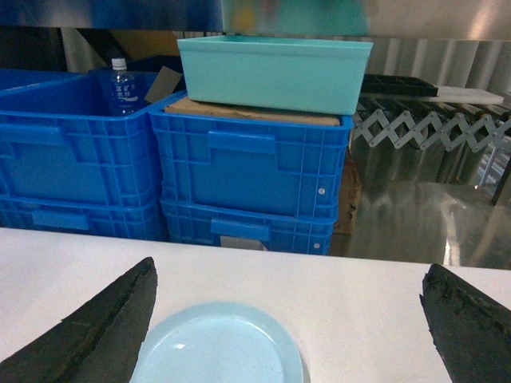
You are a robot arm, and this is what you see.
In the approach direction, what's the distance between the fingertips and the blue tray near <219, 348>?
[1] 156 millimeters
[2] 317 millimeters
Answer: [1] 156 millimeters
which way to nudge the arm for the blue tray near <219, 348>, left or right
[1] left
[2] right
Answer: [1] left
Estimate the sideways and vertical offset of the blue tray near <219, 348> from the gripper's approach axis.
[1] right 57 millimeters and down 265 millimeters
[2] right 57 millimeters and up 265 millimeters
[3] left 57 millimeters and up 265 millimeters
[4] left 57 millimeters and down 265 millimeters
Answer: [4] left 57 millimeters and down 265 millimeters
